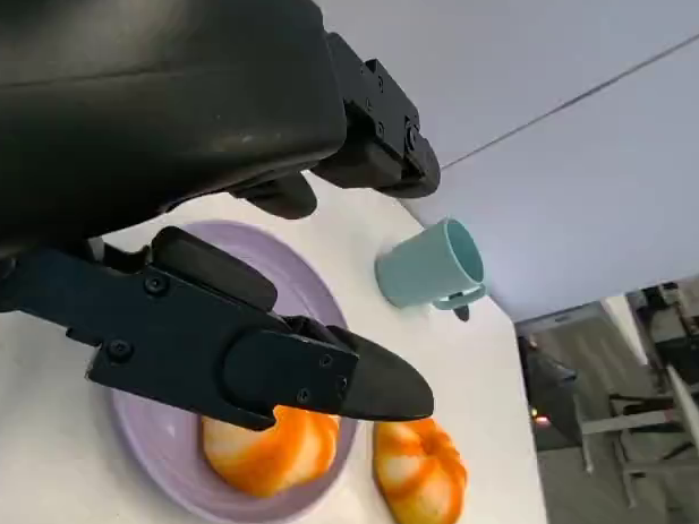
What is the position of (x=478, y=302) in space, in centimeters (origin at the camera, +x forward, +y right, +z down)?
(71.7, 20.7, 6.6)

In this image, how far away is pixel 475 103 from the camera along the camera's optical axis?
0.490 m

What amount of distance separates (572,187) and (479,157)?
0.125 metres

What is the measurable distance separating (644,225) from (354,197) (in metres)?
0.389

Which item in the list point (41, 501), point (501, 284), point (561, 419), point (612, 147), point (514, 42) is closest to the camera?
point (41, 501)

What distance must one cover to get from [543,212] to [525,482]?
36.8cm

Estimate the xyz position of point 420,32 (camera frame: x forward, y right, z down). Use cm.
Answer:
(44.0, 7.1, -22.9)

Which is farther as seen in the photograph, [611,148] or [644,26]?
[611,148]

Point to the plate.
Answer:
(291, 294)

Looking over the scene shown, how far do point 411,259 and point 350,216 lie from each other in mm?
94

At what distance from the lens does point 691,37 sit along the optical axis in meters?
0.397

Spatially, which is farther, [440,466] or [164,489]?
[440,466]

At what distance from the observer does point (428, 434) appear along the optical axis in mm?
420

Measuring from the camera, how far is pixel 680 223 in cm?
56.9

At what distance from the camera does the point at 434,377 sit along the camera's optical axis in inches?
20.55

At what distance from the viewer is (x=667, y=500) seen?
4.149 metres

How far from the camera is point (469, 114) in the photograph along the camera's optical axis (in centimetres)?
50.3

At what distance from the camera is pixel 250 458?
253 mm
